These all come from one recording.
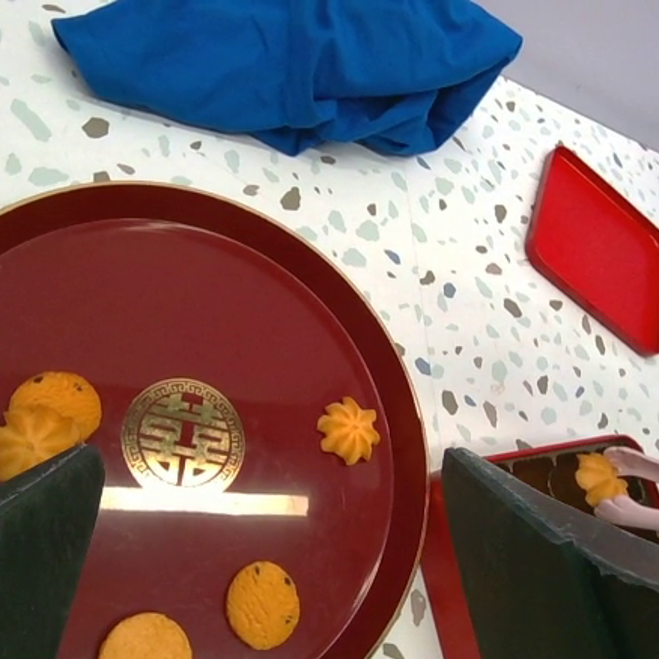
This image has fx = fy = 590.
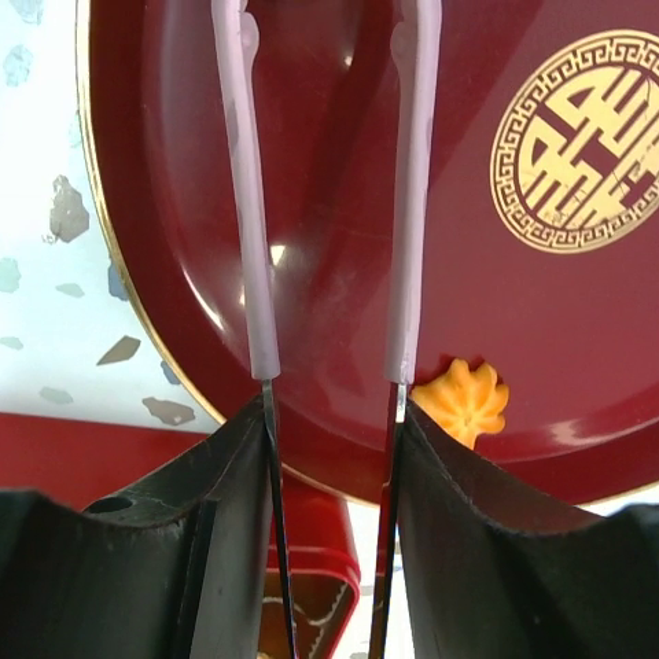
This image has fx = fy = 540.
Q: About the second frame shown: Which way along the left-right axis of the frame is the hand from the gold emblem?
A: left
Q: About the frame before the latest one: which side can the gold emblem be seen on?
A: left
